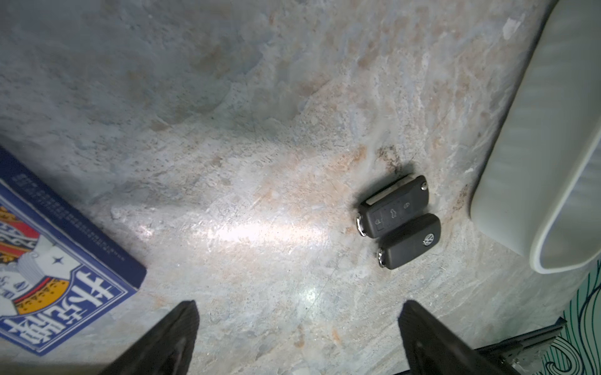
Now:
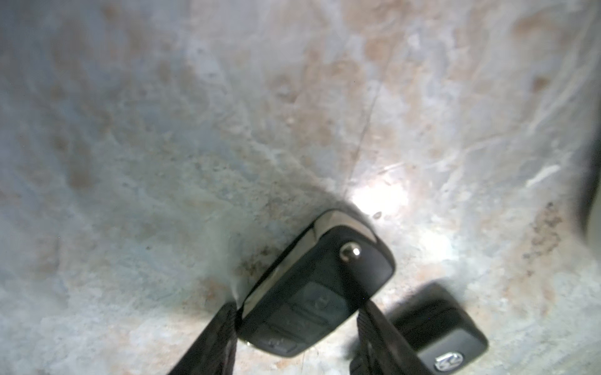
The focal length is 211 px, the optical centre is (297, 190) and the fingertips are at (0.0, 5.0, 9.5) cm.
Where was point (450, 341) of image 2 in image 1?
[432, 227]
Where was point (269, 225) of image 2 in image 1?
[400, 135]
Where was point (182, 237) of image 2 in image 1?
[372, 117]
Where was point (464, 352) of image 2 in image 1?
[435, 234]
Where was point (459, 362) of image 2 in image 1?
[431, 241]
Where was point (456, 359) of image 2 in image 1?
[431, 237]
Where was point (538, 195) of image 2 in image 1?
[465, 178]
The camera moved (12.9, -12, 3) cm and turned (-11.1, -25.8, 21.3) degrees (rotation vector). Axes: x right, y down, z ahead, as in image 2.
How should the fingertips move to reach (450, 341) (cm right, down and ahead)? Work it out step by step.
In image 1: (432, 227)
Lens distortion: small
Without the rotation = (432, 227) rotated by (11.1, 25.8, -21.3) degrees = (640, 87)
Disparity in y = 87 - 341 = -254 px
Pixels from centre = 87 - 190 = -103 px
Depth = (focal length * move down - pixels from centre * move ahead) / disparity = (211 * (-12) - (-103) * 3) / (-254) = (-2532 - (-309)) / (-254) = -2223 / (-254) = 8.8 cm
Right of the camera ≈ 6.4 cm
Down from the camera ≈ 5.9 cm
Offset = (right, down, depth) - fingertips = (6.4, 5.9, 8.8) - (0.0, 5.0, 9.5) = (6.4, 0.9, -0.7) cm
Between the fingers? no
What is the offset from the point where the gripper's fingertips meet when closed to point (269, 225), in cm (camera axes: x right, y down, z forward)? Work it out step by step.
In image 1: (400, 135)
Lens distortion: small
Without the rotation = (400, 135) rotated by (11.1, 25.8, -21.3) degrees = (528, -27)
Disparity in x = 528 - 269 = 259 px
Pixels from centre = 528 - 297 = 231 px
Depth = (focal length * move right - pixels from centre * move ahead) / disparity = (211 * 12.9 - 231 * 3) / 259 = (2721.9 - 693) / 259 = 2028.9 / 259 = 7.8 cm
Right of the camera = (x - centre x) * depth / focal length = (269 - 297) * 7.8 / 211 = -1.0 cm
Down from the camera = (y - centre y) * depth / focal length = (225 - 190) * 7.8 / 211 = 1.3 cm
Offset = (right, down, depth) - fingertips = (-1.0, 1.3, 7.8) - (0.0, 5.0, 9.5) = (-1.0, -3.7, -1.7) cm
Between the fingers? no
